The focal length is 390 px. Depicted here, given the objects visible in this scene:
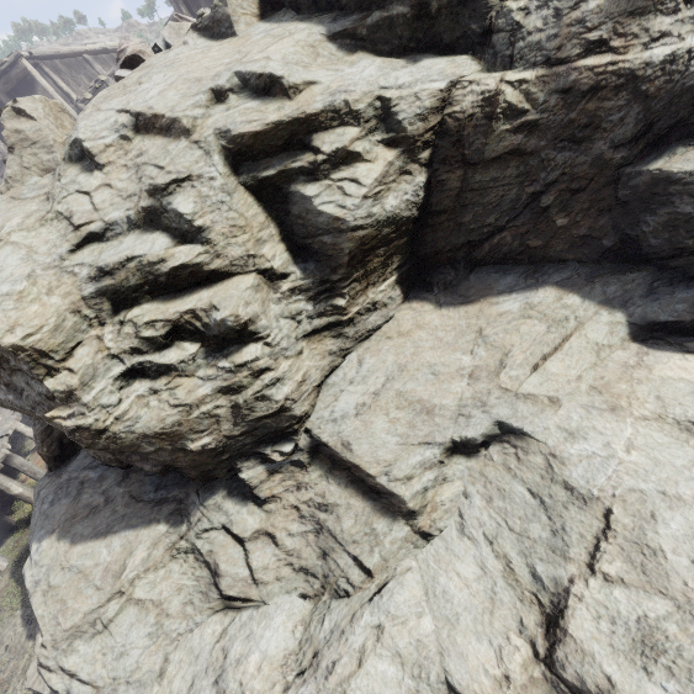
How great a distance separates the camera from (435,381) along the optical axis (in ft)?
15.0

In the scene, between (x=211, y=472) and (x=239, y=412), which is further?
(x=211, y=472)

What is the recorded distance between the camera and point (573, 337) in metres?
4.48

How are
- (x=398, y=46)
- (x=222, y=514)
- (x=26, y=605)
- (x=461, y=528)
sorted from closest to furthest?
1. (x=461, y=528)
2. (x=398, y=46)
3. (x=222, y=514)
4. (x=26, y=605)

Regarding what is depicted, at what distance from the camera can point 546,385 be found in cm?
424

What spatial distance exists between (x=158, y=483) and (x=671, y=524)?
227 inches

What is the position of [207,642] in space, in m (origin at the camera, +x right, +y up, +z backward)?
(-1.71, -3.63, -4.67)

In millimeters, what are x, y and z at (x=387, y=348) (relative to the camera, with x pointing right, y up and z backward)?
(502, -23, -4953)

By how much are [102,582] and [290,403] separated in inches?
144

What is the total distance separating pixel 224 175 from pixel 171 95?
1037 millimetres

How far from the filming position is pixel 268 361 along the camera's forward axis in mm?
4199

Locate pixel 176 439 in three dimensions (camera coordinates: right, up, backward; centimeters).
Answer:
(-190, -104, -430)

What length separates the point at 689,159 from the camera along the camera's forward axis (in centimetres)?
399

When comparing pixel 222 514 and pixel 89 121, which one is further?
pixel 222 514

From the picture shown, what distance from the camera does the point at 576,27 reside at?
146 inches

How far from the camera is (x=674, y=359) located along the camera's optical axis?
4.22 meters

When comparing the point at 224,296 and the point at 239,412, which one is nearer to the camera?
the point at 224,296

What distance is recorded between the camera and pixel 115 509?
5.52 meters

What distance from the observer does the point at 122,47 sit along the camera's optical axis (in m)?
4.88

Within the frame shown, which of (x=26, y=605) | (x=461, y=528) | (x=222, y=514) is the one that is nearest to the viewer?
(x=461, y=528)

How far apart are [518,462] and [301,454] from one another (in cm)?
244

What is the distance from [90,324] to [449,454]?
13.4 ft

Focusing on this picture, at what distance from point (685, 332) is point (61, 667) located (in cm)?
851
